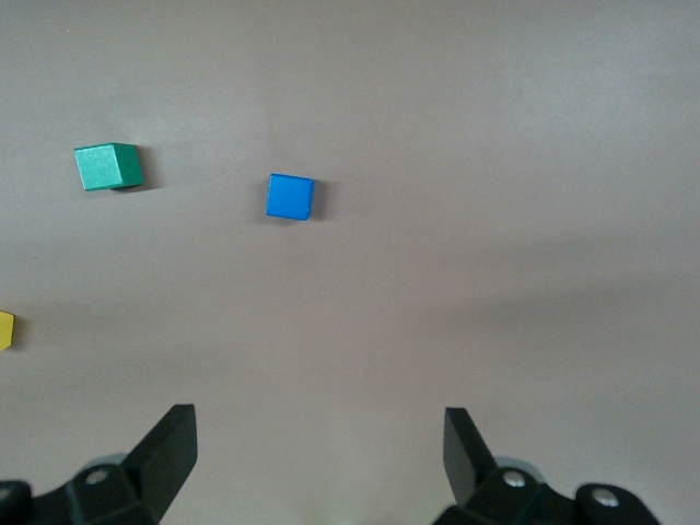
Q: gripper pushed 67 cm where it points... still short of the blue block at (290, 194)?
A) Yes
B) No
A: B)
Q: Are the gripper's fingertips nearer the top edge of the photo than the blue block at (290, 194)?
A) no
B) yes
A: A)
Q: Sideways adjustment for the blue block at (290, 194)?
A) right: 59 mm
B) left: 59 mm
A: B)
